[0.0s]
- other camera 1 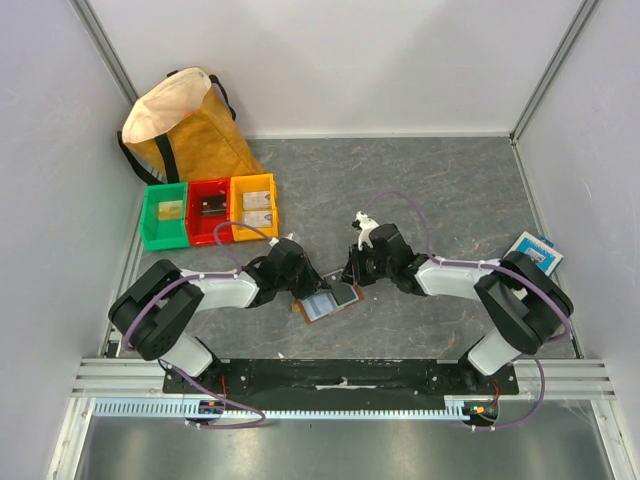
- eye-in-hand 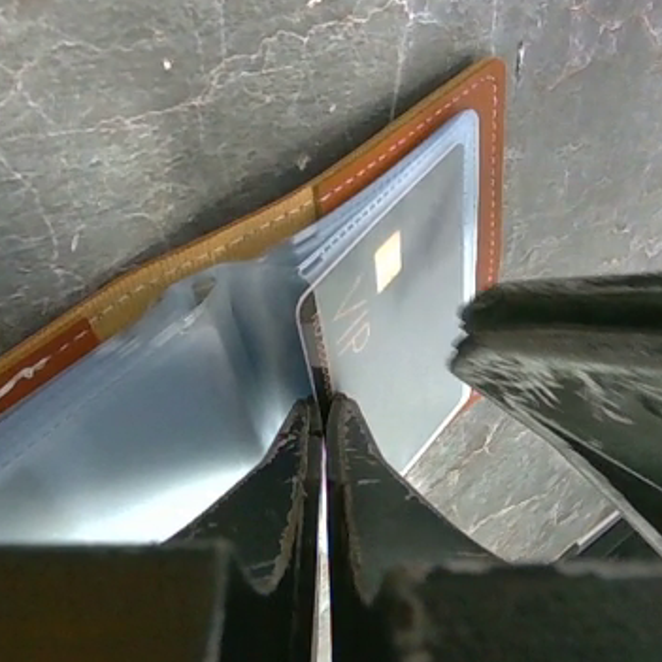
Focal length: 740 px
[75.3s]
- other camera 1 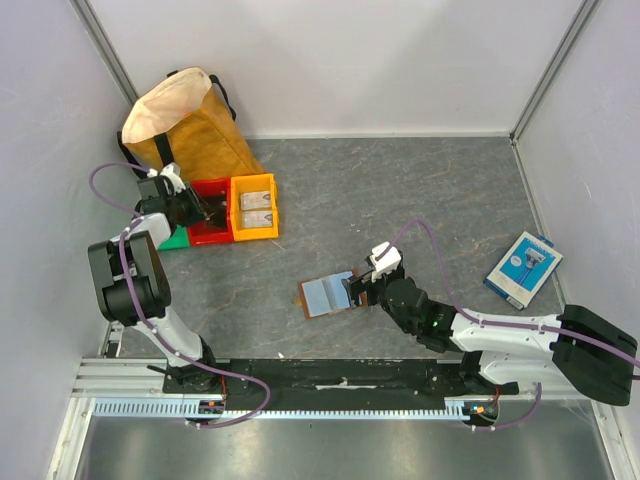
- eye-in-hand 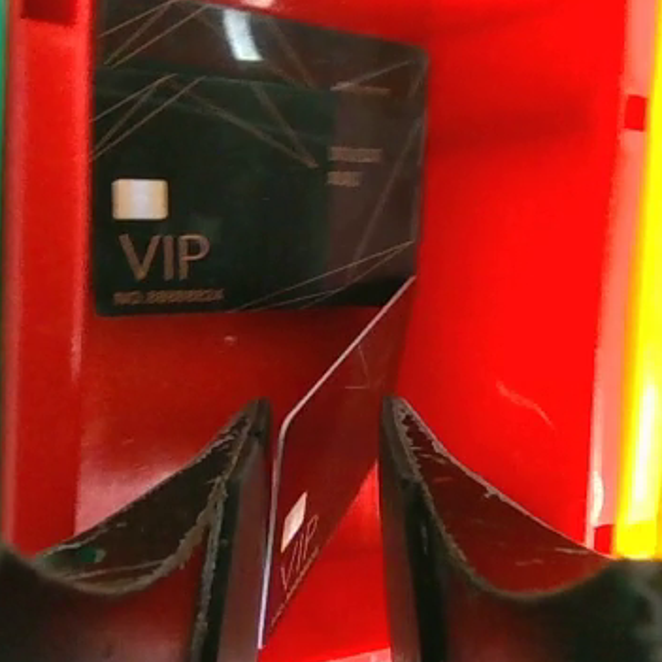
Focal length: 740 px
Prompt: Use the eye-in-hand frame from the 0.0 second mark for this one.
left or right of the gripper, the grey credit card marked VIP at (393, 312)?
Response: Right

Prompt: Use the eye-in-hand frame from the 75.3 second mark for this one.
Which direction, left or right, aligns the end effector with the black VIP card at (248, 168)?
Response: Left

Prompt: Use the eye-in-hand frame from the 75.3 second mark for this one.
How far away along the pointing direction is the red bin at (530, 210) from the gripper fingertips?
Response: 1.8 inches

